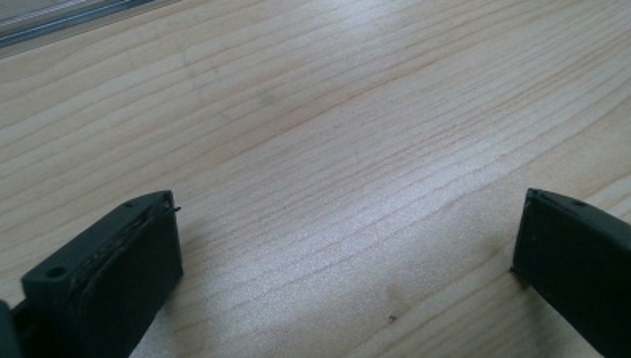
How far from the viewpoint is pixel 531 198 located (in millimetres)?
80

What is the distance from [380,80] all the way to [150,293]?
10.1 centimetres

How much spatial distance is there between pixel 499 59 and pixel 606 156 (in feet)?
0.16

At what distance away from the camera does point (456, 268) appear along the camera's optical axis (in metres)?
0.10

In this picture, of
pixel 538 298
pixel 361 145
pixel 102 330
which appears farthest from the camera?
pixel 361 145

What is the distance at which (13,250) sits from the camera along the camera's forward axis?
0.10 m

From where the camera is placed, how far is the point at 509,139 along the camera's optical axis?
115 mm

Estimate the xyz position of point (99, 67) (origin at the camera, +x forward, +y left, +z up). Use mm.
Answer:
(130, 82, 42)

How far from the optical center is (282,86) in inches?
4.94

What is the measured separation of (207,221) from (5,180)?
6.9 centimetres

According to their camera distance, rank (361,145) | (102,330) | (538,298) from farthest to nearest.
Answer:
(361,145), (538,298), (102,330)

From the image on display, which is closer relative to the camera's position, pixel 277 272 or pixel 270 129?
pixel 277 272

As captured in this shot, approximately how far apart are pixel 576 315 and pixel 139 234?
3.57 inches

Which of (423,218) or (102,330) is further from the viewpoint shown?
(423,218)

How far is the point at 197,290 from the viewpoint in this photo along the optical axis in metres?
0.09

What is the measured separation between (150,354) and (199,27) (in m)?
0.12

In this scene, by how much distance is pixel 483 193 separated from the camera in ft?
0.35

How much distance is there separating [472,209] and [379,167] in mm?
31

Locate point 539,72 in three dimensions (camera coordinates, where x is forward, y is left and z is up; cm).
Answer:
(12.9, -8.3, 3.9)

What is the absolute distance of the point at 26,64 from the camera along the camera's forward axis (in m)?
0.13

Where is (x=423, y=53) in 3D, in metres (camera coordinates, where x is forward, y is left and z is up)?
(0.133, -0.041, 0.048)

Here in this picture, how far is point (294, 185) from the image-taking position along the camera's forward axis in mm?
108
